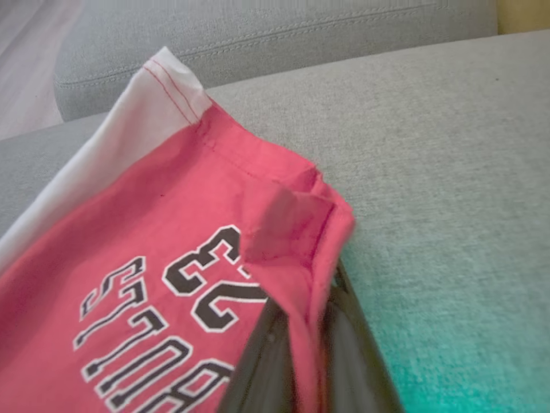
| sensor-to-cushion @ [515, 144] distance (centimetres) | 12 |
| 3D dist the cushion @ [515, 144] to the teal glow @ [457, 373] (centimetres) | 10 |
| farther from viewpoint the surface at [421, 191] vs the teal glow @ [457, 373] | surface at [421, 191] |
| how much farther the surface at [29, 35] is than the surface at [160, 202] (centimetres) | 145 |
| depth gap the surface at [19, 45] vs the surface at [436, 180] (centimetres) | 143 |
